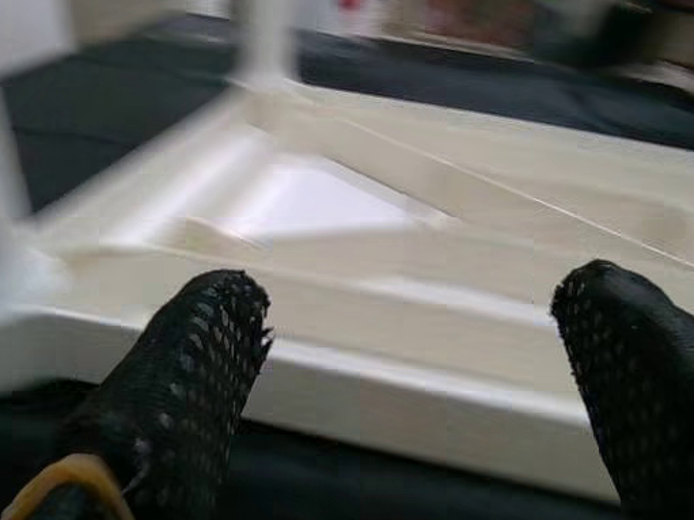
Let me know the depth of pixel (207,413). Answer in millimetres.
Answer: 72
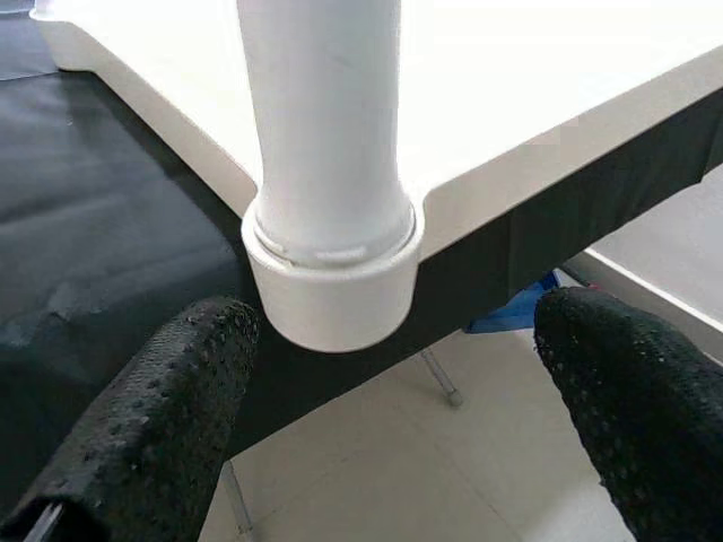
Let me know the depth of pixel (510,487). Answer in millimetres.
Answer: 820
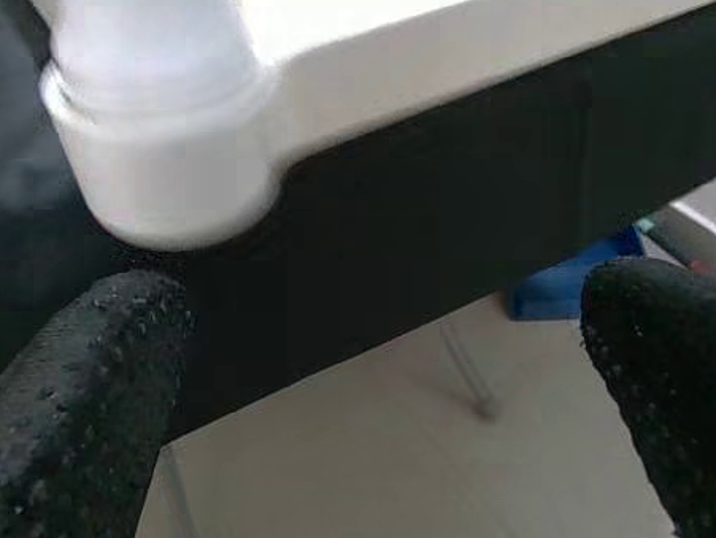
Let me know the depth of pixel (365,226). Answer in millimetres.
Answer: 241
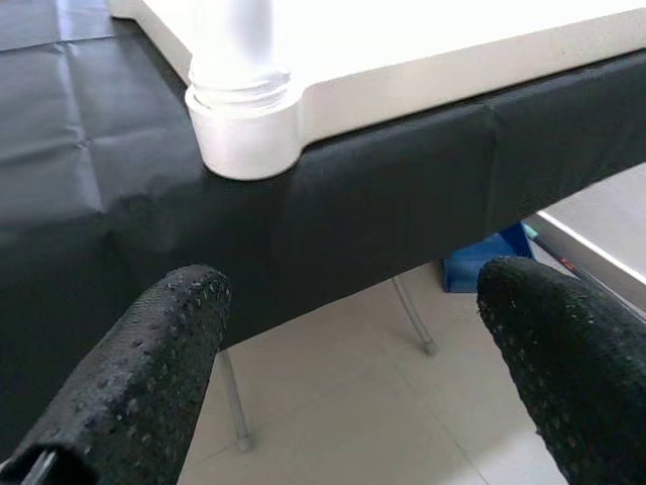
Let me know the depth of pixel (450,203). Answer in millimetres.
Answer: 297
